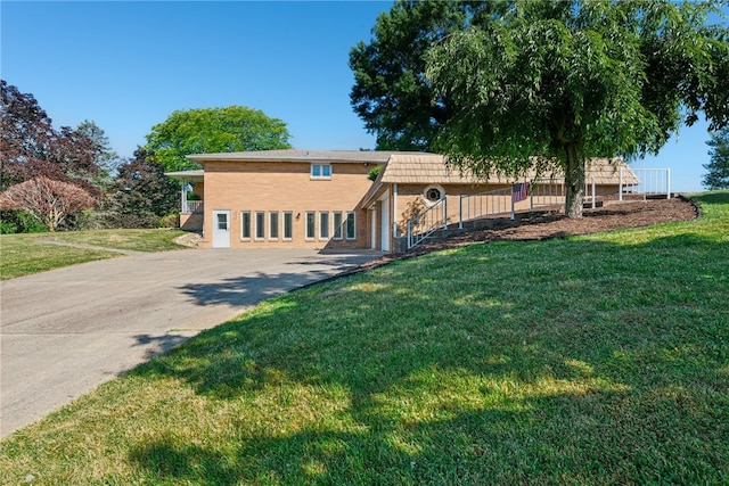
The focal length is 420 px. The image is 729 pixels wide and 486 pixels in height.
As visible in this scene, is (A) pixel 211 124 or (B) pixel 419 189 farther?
(A) pixel 211 124

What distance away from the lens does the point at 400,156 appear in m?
15.6

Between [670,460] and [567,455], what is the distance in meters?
0.43

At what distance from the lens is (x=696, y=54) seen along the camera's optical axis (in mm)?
8906

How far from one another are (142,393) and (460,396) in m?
2.83

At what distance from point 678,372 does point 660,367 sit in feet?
0.35

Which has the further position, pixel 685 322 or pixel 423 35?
pixel 423 35

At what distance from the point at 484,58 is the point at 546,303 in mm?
6663

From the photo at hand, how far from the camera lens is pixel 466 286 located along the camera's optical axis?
5.45 m

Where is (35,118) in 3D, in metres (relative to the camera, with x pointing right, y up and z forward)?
(-27.74, 10.48, 35.25)

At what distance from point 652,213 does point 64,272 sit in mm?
16502

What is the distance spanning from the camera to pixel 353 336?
13.9 ft

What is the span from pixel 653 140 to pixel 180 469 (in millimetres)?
10590

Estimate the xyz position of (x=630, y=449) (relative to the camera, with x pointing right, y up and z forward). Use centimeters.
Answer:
(129, -100, 202)

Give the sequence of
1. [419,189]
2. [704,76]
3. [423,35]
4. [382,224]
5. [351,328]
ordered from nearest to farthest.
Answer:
[351,328] < [704,76] < [419,189] < [382,224] < [423,35]

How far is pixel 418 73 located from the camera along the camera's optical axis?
97.9 ft

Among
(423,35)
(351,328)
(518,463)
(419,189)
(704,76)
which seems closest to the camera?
(518,463)

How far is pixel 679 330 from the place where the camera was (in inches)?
124

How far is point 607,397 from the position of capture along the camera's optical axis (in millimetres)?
2463

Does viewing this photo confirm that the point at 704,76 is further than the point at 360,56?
No

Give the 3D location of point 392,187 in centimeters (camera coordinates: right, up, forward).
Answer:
(104, 209, 1563)

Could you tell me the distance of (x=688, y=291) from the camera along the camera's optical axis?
397 cm

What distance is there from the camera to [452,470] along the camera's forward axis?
207cm
